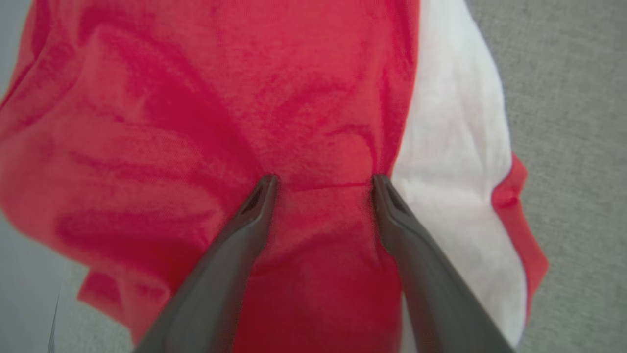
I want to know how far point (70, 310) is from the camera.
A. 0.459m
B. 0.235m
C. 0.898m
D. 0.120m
D
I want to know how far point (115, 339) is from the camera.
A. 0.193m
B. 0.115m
B
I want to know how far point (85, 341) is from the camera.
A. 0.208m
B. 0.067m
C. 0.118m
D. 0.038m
C
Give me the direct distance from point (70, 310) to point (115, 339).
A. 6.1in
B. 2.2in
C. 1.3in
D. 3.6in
C
